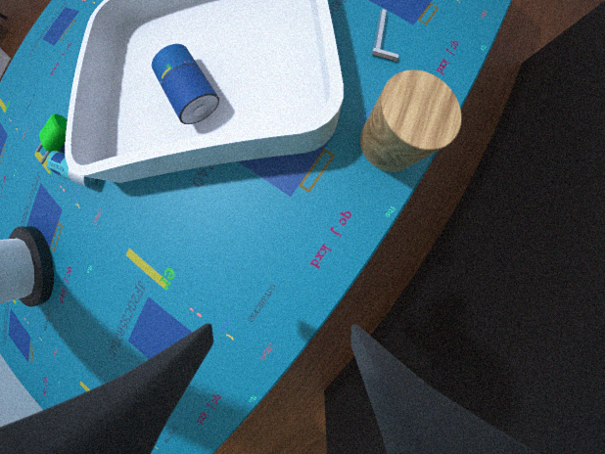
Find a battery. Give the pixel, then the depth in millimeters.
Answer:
(184,84), 165 millimeters

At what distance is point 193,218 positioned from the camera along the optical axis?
204mm

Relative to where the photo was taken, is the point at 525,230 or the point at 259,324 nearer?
the point at 259,324

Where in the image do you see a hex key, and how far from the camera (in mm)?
[380, 38], 187 mm

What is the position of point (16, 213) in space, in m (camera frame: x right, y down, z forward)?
(-0.349, -0.016, 0.215)

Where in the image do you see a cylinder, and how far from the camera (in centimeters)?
(410, 121), 12.6 centimeters

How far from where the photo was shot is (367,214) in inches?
7.81

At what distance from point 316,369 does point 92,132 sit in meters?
0.896

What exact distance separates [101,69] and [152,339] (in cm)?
25.0

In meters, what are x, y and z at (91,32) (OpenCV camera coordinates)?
(-0.190, -0.174, 0.158)

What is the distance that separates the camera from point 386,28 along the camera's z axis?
19.3cm

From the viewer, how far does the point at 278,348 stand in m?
0.204

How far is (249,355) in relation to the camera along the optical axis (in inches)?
8.08

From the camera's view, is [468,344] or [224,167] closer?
[224,167]

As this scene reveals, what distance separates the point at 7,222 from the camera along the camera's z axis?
21.7cm

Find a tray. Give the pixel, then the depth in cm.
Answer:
[237,60], 19.6 cm

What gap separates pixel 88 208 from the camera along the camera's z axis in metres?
0.209

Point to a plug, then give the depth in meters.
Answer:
(53,135), 0.186 meters

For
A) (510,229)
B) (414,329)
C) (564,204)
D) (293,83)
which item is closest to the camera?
(293,83)

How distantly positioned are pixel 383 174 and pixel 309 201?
0.057 metres

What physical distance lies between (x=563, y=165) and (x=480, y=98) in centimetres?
55.0

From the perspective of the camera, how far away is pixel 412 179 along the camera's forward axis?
0.196 m
